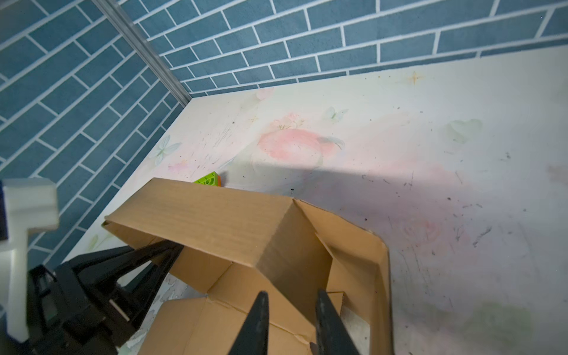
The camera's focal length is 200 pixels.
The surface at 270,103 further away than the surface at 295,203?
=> yes
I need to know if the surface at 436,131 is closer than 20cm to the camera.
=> no
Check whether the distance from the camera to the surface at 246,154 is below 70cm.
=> yes
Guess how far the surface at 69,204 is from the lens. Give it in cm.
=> around 49.8cm
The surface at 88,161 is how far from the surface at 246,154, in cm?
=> around 44.5cm
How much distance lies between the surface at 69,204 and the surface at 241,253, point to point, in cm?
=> around 65.6cm
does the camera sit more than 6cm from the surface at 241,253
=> yes
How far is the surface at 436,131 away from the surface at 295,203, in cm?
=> around 27.7cm
